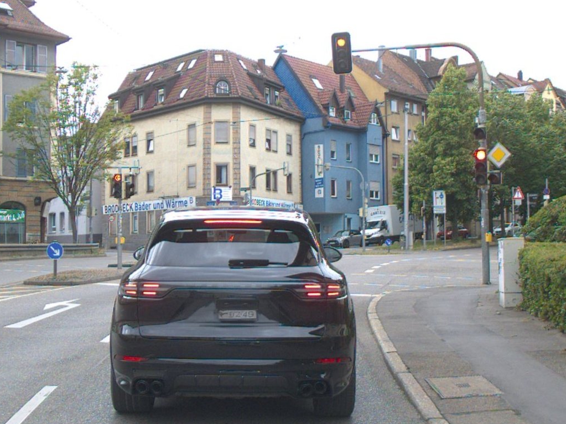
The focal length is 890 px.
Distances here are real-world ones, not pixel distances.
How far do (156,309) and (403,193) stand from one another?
2519 inches

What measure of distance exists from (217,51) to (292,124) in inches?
372

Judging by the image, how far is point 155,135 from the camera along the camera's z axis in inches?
2961

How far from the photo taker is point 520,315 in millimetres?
13153

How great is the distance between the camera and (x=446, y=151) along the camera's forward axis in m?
66.4

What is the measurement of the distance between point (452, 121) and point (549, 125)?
8.85m

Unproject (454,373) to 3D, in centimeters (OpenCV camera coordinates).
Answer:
(165, 149, 875)

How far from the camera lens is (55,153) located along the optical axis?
5838 centimetres

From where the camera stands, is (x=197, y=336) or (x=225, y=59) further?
(x=225, y=59)

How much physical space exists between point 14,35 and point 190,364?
54196mm

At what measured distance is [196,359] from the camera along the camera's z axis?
21.4 ft

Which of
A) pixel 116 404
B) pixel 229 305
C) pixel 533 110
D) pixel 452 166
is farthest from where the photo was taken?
pixel 533 110

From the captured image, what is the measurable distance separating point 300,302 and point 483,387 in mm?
2329

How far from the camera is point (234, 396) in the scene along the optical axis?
671 cm

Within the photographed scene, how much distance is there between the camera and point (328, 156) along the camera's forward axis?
79991 mm

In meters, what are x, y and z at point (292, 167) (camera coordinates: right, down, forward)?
(0.79, -3.74, 78.87)

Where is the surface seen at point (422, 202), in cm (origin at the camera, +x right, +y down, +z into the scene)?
(1027, -68, 6662)

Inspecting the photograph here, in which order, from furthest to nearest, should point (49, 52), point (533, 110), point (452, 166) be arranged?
1. point (533, 110)
2. point (452, 166)
3. point (49, 52)

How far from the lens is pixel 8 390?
7984 mm

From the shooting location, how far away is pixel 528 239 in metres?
14.3

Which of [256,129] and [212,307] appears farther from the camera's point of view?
[256,129]

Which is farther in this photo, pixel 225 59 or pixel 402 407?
pixel 225 59

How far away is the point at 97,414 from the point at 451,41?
55.8 ft
